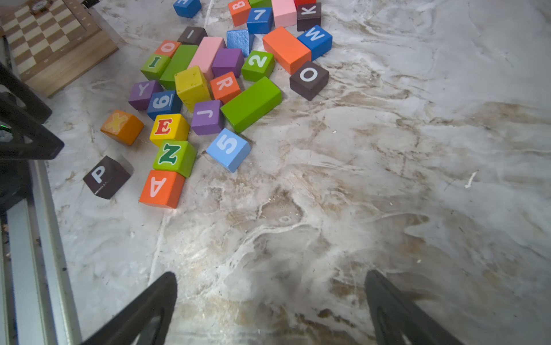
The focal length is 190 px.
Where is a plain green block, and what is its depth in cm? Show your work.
Position in the image: (253, 103)
Edge pixels: (228, 121), (277, 86)
Span in the image = √((277 - 228)² + (121 - 86)²) = 60 px
Actual span ≈ 6.0 cm
Distance from the camera = focal length × actual span / span in the image = 190 × 6.0 / 60 = 19.0 cm
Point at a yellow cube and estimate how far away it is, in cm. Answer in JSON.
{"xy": [171, 126], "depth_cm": 19.6}
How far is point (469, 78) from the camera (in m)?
0.187
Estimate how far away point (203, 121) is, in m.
0.197
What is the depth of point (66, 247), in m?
0.183
